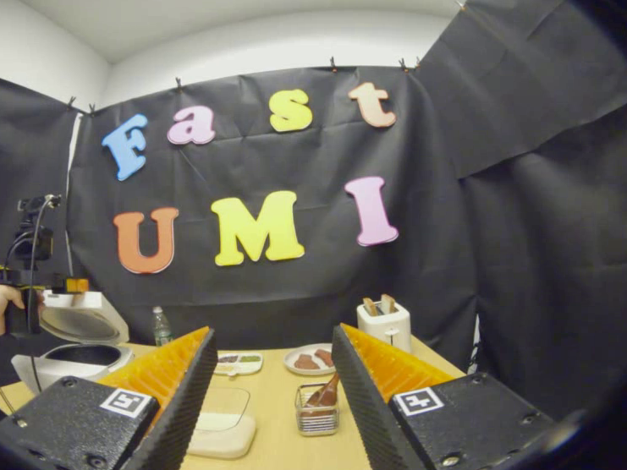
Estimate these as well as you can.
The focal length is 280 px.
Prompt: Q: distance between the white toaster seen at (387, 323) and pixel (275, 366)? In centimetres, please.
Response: Around 36.4 cm.

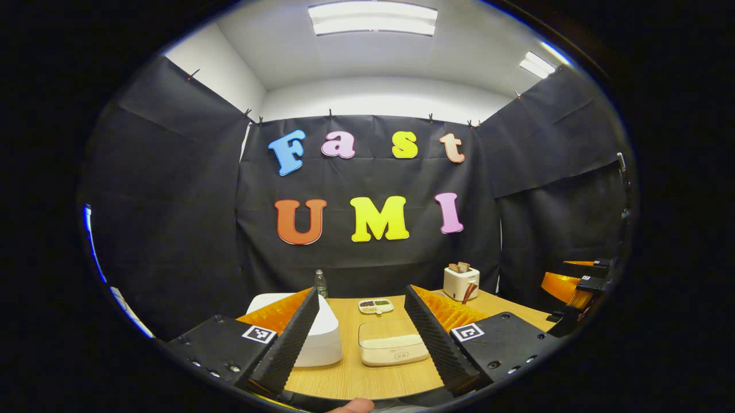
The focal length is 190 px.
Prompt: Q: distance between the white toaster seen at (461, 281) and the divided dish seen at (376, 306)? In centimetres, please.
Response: Around 38.2 cm.

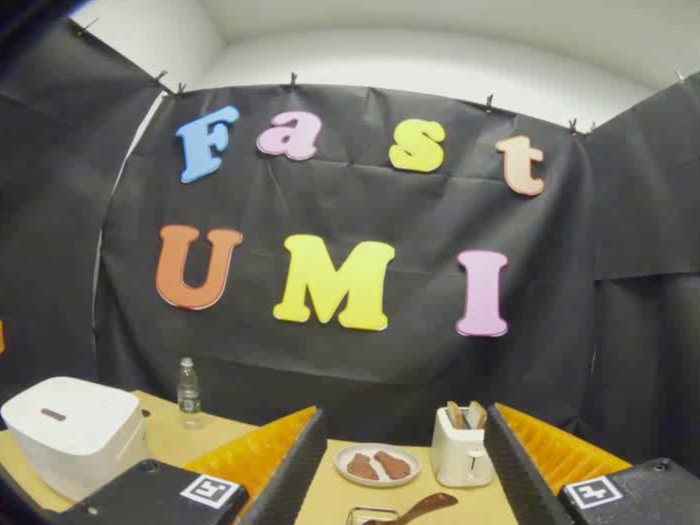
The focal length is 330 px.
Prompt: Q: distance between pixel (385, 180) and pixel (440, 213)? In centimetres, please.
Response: Around 23.1 cm.

